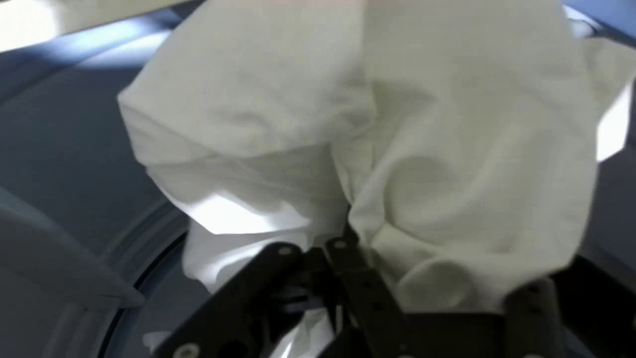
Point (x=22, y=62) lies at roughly 333 millimetres from the camera.
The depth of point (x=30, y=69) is 339 millimetres.
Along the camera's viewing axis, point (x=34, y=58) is 341 millimetres out.
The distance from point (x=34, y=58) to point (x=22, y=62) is 11 millimetres.
